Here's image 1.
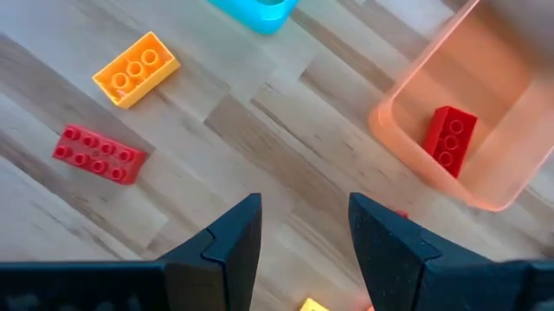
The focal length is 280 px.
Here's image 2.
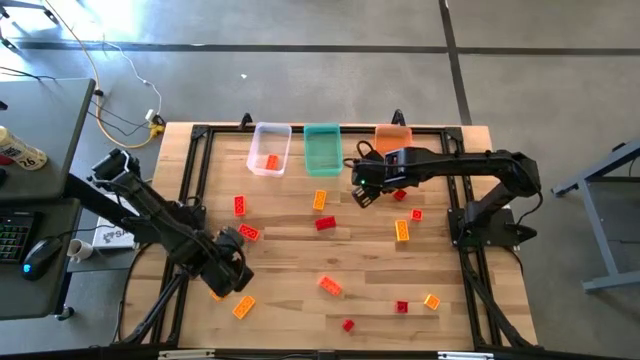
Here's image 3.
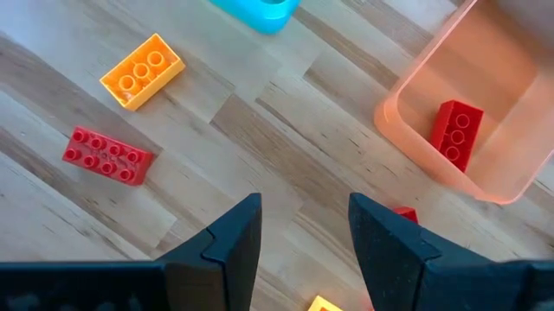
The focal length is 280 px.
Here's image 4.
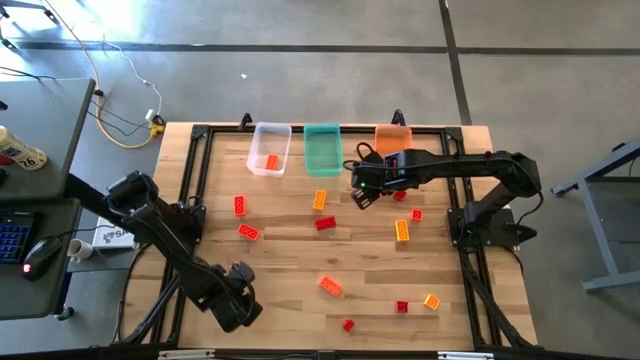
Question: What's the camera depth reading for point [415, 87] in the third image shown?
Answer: Roughly 0.284 m

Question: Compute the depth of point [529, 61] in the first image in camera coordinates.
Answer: Roughly 0.290 m

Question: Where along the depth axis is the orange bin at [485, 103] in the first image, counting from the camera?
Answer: Roughly 0.290 m

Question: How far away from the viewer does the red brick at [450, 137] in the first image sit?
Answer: Roughly 0.263 m

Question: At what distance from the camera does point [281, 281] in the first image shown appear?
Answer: Roughly 0.267 m

